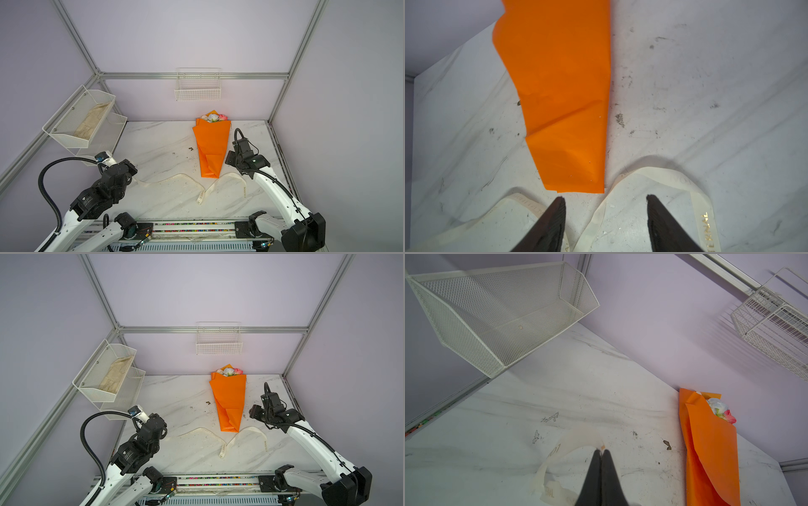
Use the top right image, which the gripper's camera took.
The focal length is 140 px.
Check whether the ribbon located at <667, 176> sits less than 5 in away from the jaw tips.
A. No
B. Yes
A.
